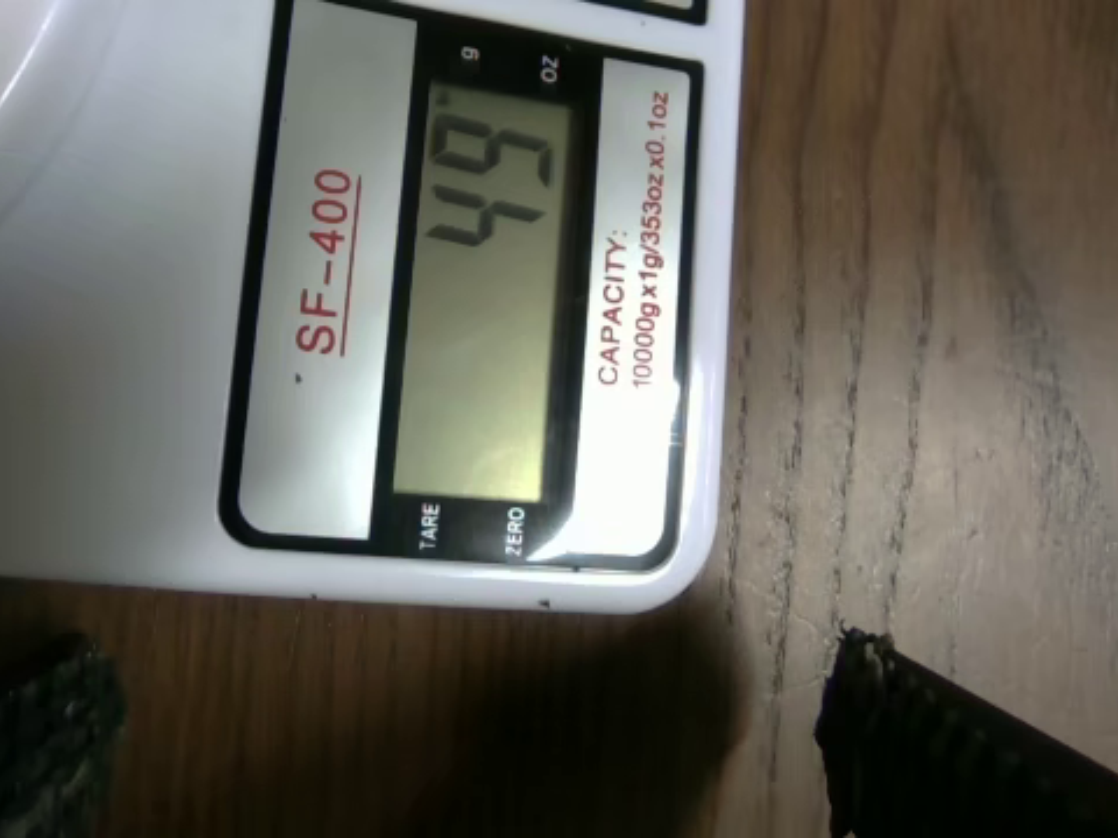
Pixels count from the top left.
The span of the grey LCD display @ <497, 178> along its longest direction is 5.2 cm.
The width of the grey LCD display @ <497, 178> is 1.8 cm.
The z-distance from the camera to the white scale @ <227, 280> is 9.0 cm.
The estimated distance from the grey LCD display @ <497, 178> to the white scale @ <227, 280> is 3.6 cm.
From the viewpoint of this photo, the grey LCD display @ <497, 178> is 9.7 cm away.
